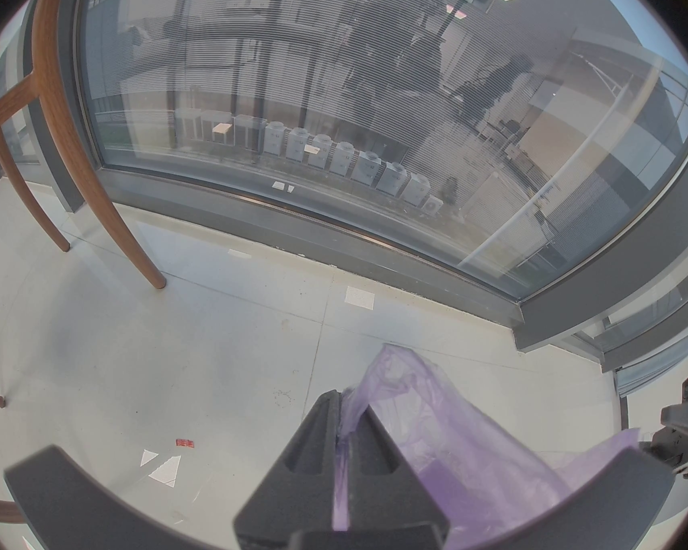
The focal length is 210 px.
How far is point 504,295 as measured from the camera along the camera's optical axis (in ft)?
1.86

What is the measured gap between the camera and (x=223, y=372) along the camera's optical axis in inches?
11.33

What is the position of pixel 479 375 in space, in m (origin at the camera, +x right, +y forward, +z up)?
(0.354, 0.453, -0.255)

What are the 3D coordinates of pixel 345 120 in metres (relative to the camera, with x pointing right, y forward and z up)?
(0.005, 0.323, 0.272)

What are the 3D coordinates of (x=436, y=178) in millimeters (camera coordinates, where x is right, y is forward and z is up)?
(189, 392, 198)

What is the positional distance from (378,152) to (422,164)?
9.1 centimetres

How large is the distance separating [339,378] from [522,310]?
63.7 cm

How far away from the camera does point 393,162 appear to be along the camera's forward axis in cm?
40.8

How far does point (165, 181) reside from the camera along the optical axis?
15.30 inches

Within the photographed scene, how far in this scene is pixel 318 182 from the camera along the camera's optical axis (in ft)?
1.56

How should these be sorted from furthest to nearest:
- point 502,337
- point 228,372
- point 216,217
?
point 502,337 → point 216,217 → point 228,372

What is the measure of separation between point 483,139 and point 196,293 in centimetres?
58.7

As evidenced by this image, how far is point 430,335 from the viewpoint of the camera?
0.47 m

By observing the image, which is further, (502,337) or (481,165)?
(502,337)

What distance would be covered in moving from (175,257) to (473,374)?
744 mm

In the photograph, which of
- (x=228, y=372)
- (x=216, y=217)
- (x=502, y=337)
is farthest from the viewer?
(x=502, y=337)

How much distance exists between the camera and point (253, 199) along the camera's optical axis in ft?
1.44

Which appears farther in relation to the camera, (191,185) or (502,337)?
(502,337)

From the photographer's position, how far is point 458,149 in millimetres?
317

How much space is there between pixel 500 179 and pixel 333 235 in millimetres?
365

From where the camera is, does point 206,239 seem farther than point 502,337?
No

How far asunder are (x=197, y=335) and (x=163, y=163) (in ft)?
1.42

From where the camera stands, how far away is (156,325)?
28.2 centimetres
